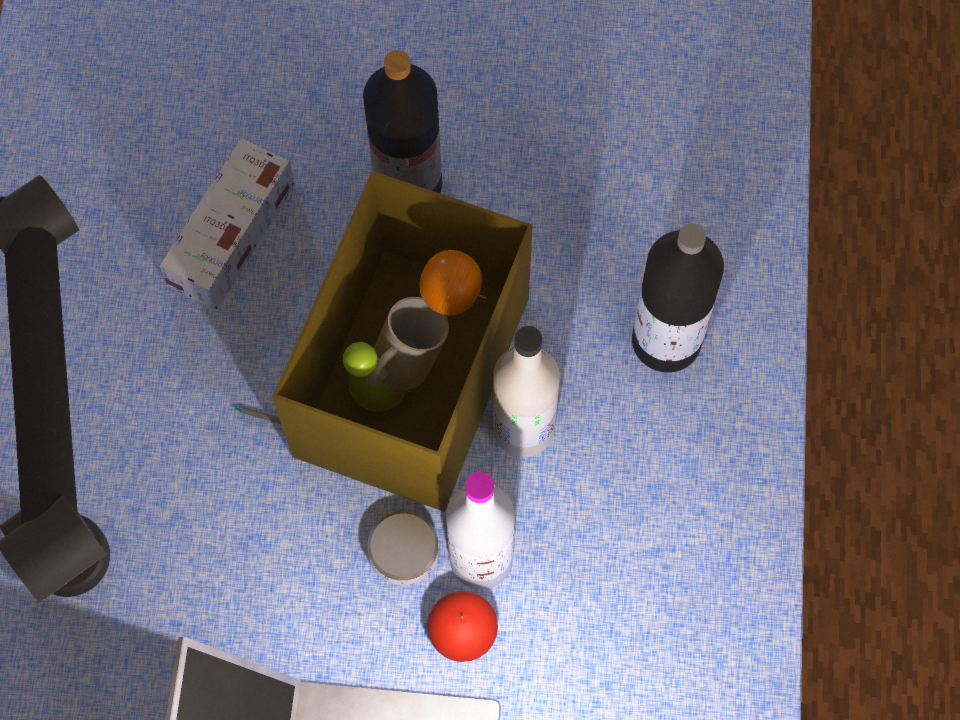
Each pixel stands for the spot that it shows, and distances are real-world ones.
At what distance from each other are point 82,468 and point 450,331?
1.591 ft

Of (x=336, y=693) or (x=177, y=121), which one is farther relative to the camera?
(x=177, y=121)

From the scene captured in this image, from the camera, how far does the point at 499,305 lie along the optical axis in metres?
2.062

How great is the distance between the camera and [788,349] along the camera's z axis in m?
2.277

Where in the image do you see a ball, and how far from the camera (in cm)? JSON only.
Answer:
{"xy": [360, 359], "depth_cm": 207.1}

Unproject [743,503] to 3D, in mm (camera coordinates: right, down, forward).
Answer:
(320, 174, 2206)

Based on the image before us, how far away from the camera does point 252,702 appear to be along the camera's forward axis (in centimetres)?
203.7

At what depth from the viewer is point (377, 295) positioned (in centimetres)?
230.3

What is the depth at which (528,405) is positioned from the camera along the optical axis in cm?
205.2

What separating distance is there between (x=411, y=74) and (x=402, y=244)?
0.264m

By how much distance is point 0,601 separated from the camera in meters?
2.167

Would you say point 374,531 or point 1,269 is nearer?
point 374,531

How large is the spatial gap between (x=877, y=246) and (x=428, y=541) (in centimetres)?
149.9

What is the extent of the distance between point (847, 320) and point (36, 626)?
5.575ft

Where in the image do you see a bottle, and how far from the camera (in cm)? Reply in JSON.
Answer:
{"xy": [480, 532], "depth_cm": 197.5}

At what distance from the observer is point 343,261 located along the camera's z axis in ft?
6.957

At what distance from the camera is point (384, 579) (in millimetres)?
2164

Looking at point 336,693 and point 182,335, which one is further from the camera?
point 182,335

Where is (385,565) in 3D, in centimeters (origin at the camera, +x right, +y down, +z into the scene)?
(-11.2, 24.3, 214.5)
